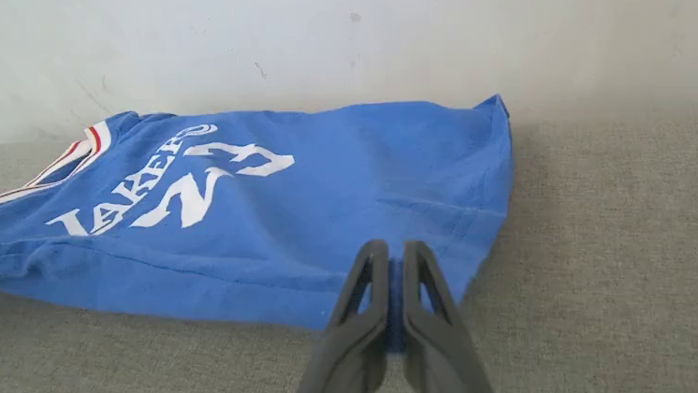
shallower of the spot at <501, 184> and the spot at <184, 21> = the spot at <501, 184>
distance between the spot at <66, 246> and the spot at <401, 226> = 7.6 inches
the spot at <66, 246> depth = 11.0 inches
